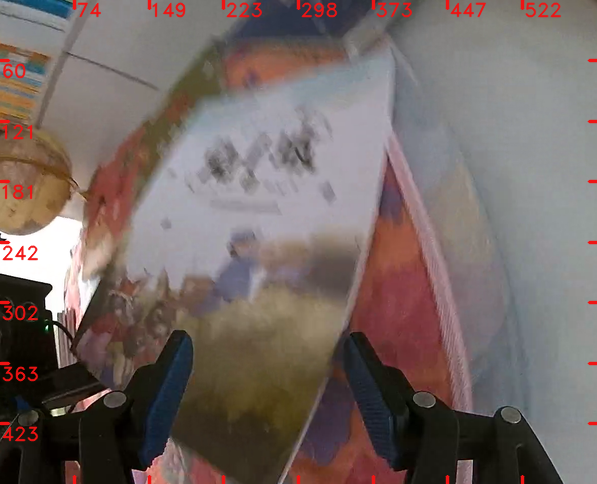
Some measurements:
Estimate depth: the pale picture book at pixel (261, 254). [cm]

15.2 centimetres

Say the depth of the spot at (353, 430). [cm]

12.0 centimetres

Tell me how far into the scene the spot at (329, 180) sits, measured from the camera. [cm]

15.1 centimetres

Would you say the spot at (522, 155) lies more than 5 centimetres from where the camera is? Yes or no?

yes

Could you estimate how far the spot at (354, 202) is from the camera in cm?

14.1 centimetres

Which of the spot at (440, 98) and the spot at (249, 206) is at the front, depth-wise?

the spot at (440, 98)

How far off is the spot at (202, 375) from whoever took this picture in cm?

13.5 centimetres

